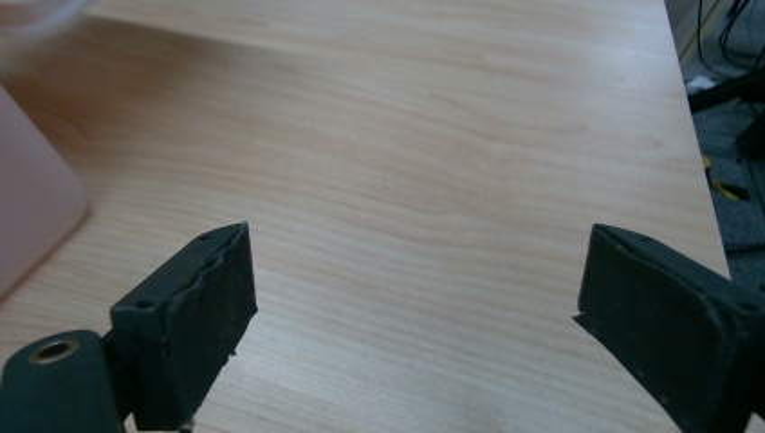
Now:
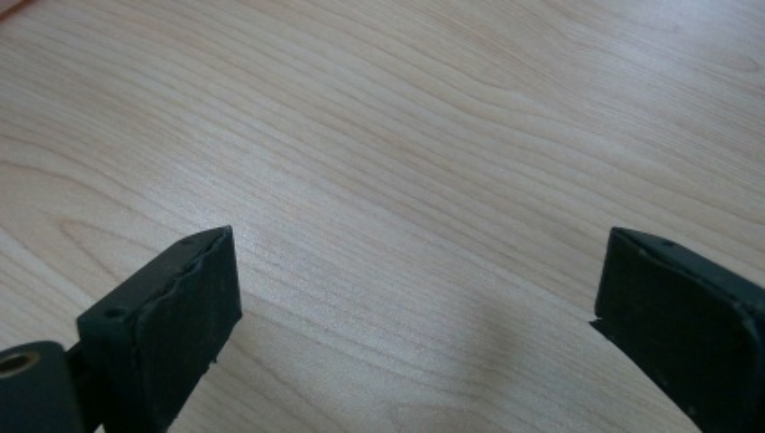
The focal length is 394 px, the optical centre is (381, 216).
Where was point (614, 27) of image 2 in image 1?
[531, 138]
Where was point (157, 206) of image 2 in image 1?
hidden
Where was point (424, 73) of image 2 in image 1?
[379, 215]
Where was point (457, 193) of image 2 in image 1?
[419, 314]
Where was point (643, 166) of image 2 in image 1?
[576, 254]
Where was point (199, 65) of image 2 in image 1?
hidden
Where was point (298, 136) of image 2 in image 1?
[284, 292]
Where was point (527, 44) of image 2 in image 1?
[460, 170]
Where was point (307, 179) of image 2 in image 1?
[295, 329]
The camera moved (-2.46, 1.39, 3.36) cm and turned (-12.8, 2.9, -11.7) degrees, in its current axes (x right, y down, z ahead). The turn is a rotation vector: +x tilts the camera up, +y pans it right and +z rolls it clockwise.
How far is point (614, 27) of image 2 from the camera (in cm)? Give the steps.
In image 1: (531, 138)
Lens distortion: small
Corrected for the turn = (531, 138) rotated by (12.8, -2.9, 11.7) degrees = (540, 76)
Disparity in x = 540 − 614 = -74 px
Pixels from centre = 540 − 381 = 159 px
Depth = (focal length × move right − pixels from centre × move ahead) ÷ disparity = (394 × (-2.46) − 159 × 3.36) ÷ (-74) = (-969.24 − 534.24) ÷ (-74) = -1503.48 ÷ (-74) = 20.3 cm
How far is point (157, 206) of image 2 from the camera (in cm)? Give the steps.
In image 1: hidden, so can't triangulate
Depth ≈ 12.5 cm
